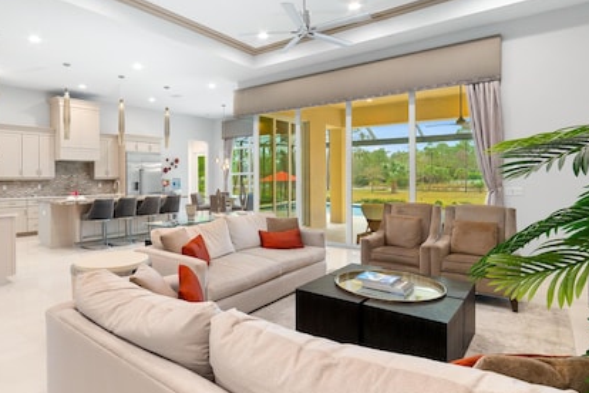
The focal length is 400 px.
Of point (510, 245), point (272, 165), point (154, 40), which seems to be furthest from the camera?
point (272, 165)

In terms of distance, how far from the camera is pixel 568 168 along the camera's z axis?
15.7 ft

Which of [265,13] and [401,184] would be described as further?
[401,184]

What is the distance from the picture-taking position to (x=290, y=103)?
670 cm

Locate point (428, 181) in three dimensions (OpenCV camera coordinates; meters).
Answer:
(1.82, -0.22, 5.82)

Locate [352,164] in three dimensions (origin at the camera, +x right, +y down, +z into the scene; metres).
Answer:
(0.88, -0.53, 6.57)

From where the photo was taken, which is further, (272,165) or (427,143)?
(272,165)

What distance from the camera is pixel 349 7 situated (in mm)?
4856

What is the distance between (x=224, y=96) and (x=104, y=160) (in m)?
3.14

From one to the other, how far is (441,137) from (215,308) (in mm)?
5063

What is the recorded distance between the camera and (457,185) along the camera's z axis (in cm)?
563

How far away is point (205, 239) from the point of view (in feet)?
12.3

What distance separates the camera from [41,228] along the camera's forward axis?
6513 millimetres

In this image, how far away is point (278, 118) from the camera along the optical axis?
7361mm

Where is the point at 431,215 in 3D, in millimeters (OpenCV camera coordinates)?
(1523, 209, 4781)

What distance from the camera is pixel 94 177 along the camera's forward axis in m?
8.57

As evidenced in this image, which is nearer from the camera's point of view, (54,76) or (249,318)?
(249,318)

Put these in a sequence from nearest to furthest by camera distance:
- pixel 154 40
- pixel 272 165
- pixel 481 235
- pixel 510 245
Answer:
pixel 510 245, pixel 481 235, pixel 154 40, pixel 272 165

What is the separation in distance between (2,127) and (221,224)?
579 centimetres

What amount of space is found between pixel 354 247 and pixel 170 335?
556 cm

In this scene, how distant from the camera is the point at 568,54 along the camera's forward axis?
479cm

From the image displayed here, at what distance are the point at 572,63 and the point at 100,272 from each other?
5.28m

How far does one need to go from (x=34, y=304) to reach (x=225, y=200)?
13.5ft
